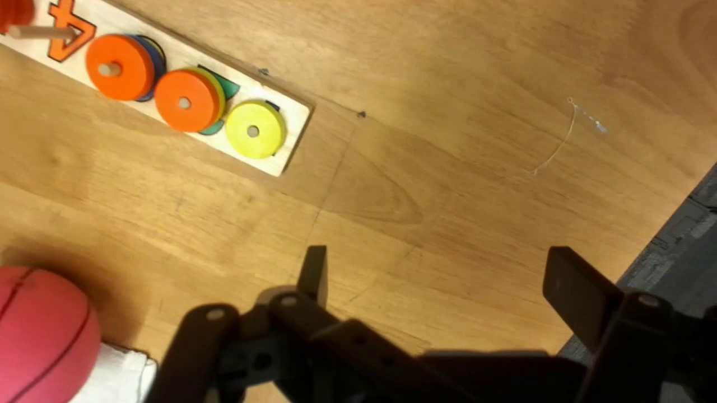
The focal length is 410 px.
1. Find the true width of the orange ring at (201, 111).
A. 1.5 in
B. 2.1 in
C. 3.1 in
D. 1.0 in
A
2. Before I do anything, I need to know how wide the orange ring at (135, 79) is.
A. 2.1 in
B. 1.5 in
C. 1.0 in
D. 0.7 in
B
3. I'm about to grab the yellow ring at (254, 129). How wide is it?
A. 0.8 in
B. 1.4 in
B
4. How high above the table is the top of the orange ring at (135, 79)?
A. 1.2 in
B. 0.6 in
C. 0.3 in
A
